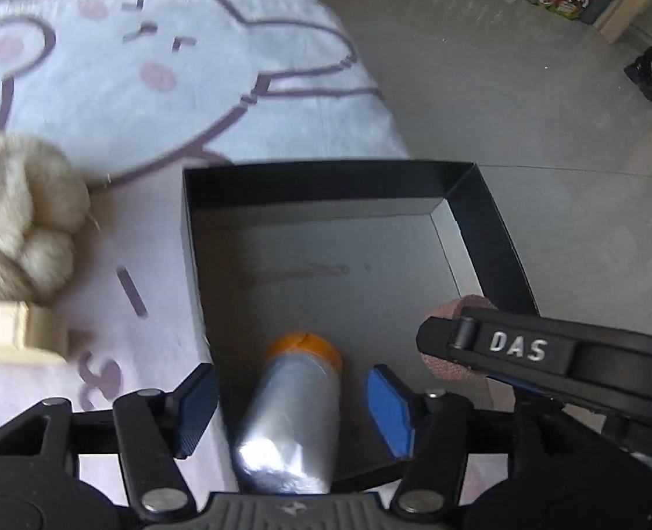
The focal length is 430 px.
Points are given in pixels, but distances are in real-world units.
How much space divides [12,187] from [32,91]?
6.55 inches

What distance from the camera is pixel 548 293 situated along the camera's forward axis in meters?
0.595

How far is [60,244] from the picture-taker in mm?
216

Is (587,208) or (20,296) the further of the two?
(587,208)

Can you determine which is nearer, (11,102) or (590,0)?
(11,102)

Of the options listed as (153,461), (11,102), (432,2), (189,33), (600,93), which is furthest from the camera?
(600,93)

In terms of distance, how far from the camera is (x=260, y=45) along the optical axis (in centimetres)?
38.0

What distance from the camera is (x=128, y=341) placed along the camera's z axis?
0.234 metres

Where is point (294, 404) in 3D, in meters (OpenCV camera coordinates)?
(-0.014, 0.063, 0.190)

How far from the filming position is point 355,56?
421 mm

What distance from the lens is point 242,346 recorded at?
0.829 feet

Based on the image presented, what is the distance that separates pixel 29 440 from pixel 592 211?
2.915 ft

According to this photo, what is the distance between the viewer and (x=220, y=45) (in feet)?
1.204

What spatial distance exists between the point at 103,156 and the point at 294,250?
15.8cm

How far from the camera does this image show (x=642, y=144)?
990mm

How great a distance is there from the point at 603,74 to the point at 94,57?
57.28 inches

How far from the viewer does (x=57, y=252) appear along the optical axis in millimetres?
213

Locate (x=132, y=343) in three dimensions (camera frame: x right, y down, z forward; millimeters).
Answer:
(-113, 46, 234)

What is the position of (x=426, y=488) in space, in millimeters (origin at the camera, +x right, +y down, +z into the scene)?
(17, 37, 64)

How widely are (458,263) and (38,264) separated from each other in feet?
0.933

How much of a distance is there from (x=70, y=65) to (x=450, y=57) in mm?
731

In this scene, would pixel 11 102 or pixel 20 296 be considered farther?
pixel 11 102

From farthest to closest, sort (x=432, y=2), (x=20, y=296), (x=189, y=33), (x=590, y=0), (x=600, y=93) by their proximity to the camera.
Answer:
(x=590, y=0), (x=600, y=93), (x=432, y=2), (x=189, y=33), (x=20, y=296)
